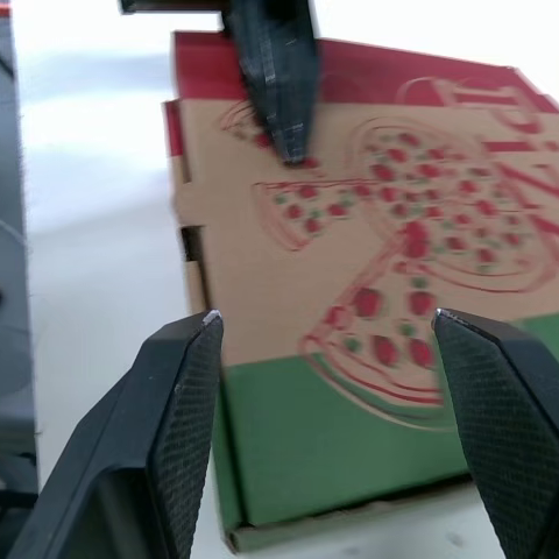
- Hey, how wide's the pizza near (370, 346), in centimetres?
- 4.1 centimeters
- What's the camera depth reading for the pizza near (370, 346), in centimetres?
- 14.6 centimeters
